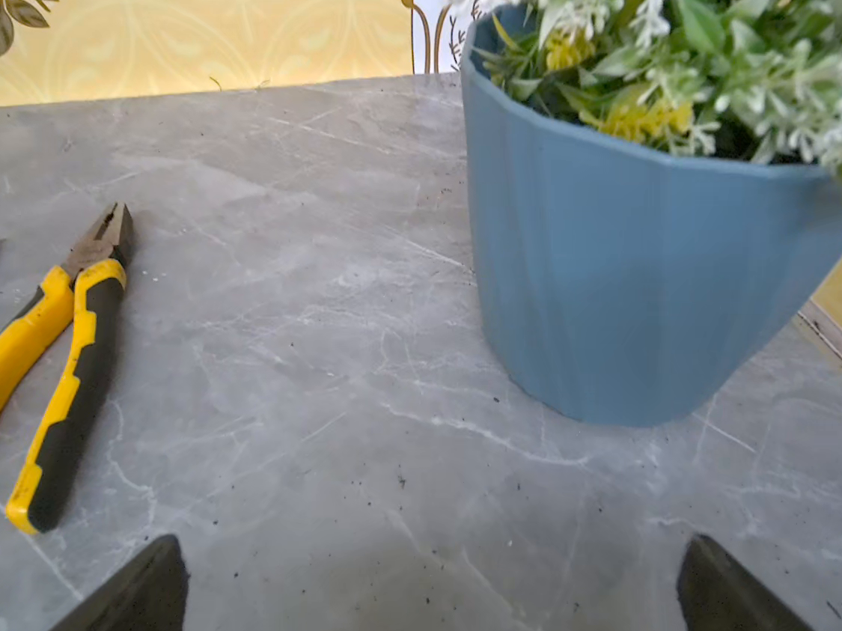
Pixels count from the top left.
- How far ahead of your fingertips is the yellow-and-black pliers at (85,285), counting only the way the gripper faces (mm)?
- 150 mm
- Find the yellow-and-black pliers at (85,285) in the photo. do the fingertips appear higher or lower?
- lower
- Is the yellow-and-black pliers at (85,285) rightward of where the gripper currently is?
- no
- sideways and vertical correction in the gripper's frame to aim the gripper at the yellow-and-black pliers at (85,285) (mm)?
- 163 mm left, 24 mm down
